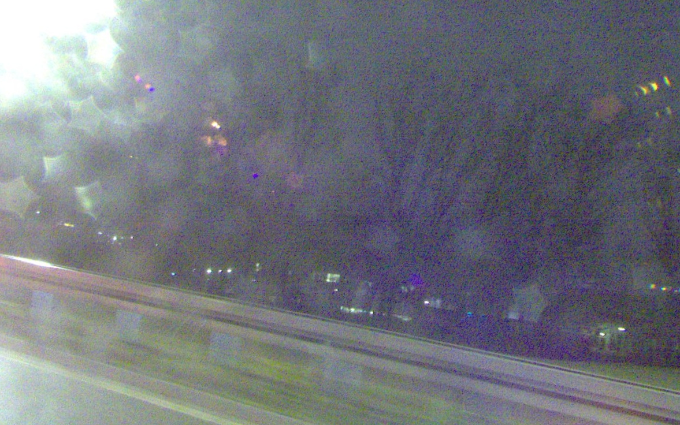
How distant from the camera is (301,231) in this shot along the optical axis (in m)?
46.4

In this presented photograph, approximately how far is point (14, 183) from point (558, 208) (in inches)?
1456

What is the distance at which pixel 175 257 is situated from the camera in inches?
1866

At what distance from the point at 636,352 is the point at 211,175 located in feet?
140

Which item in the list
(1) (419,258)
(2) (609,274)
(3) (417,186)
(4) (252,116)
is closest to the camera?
(2) (609,274)

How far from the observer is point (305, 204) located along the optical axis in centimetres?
5000

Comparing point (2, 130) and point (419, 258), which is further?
point (419, 258)

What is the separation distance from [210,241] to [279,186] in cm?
1000

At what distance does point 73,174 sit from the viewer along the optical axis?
44.1m

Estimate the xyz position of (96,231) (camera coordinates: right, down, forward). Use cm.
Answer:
(-2103, 154, 4866)

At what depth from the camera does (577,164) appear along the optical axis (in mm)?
71080

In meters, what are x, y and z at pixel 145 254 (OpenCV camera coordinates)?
(-17.21, 3.57, 49.82)

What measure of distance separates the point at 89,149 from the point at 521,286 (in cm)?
4144

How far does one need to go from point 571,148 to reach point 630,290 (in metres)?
28.2

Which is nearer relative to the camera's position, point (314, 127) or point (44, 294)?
point (44, 294)

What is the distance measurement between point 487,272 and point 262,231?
797 inches

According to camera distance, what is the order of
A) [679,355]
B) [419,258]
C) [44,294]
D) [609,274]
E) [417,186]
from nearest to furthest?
[44,294] < [609,274] < [419,258] < [679,355] < [417,186]

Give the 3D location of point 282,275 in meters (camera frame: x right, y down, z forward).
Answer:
(-4.98, 5.22, 48.43)

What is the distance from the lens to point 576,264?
43.7 meters

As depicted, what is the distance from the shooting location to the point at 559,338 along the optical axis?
55.2m

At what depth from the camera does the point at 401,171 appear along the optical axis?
6798cm

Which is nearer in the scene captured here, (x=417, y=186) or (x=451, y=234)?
(x=451, y=234)

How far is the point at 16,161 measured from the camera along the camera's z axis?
33911mm
